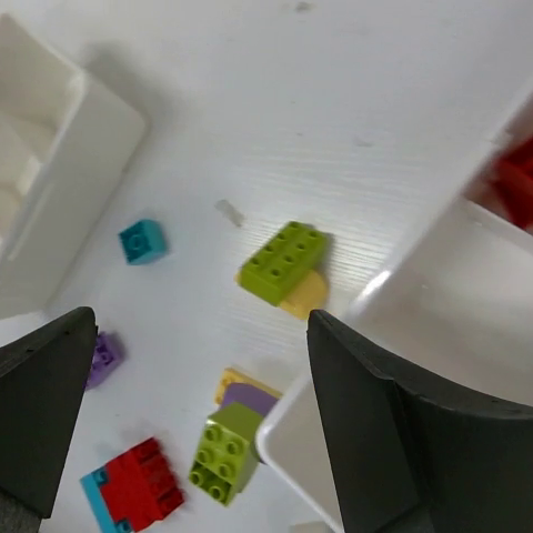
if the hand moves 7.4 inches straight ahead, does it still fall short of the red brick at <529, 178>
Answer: no
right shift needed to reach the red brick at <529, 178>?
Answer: yes
